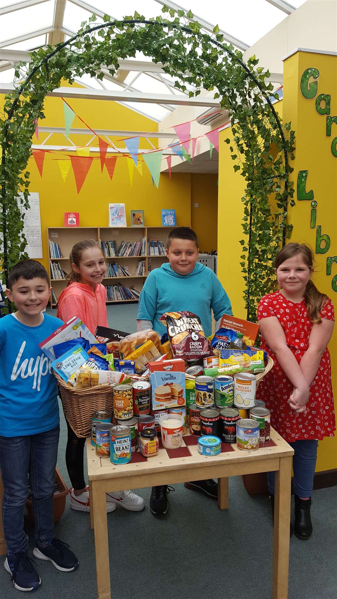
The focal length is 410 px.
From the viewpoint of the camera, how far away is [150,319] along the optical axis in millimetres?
2064

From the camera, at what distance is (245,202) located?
2.15 meters

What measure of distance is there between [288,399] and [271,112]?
1.35 metres

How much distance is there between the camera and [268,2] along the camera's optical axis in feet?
13.2

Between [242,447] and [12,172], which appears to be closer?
[242,447]

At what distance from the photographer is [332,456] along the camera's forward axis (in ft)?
7.55

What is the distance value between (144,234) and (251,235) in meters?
6.52

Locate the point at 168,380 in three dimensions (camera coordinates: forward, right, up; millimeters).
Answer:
(1366, -1, -270)

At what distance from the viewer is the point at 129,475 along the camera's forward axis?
48.9 inches

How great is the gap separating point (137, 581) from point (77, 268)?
55.5 inches

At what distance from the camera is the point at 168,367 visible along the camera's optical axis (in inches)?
53.8

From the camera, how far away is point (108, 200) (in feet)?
27.1

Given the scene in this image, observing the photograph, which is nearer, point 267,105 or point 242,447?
point 242,447

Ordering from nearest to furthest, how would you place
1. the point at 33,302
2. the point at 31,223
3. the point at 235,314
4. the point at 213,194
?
the point at 33,302
the point at 235,314
the point at 31,223
the point at 213,194

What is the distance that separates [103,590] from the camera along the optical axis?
1291 millimetres

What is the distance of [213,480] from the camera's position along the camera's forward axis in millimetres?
2289

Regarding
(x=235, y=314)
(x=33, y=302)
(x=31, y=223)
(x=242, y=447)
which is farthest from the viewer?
(x=31, y=223)

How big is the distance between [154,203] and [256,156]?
6.78 metres

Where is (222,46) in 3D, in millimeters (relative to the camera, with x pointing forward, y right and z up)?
(1828, 241, 1128)

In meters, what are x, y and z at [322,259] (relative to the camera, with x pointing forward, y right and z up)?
(2.13, 0.80, 0.21)

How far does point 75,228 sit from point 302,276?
686 cm

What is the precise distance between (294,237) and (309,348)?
1.98ft

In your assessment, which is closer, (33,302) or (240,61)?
(33,302)
